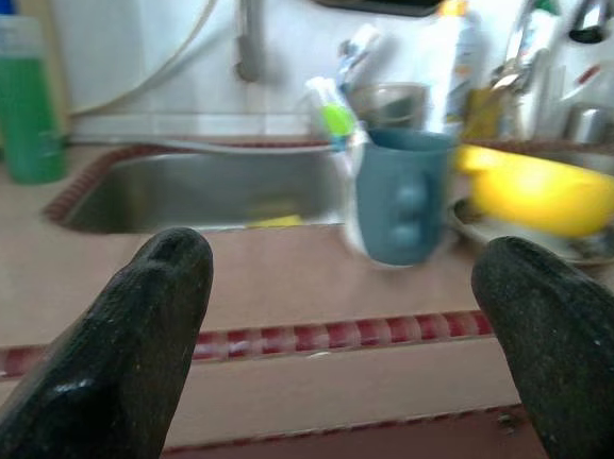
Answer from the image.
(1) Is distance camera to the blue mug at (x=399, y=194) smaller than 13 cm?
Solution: No
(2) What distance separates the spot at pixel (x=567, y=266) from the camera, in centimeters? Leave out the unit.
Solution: 8.1
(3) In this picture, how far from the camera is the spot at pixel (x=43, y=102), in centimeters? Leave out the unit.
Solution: 46.5
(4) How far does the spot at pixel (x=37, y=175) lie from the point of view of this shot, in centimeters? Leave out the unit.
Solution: 48.0
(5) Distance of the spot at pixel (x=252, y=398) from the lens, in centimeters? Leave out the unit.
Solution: 25.7
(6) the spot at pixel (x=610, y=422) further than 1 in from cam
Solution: Yes
